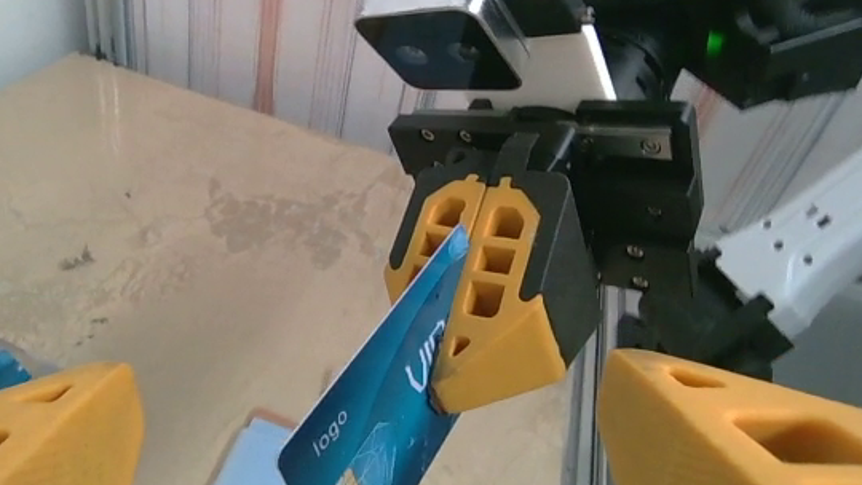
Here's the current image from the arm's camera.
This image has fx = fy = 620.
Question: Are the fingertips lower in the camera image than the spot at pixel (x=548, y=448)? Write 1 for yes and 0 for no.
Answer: 0.

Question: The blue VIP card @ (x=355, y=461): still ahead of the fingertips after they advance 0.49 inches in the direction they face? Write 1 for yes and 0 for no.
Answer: 1

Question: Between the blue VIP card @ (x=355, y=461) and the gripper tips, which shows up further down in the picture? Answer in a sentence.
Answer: In the picture, the blue VIP card @ (x=355, y=461) appears further down.

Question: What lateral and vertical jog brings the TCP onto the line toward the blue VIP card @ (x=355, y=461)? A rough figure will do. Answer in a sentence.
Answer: Shift 0 inches to the left and 2 inches down.

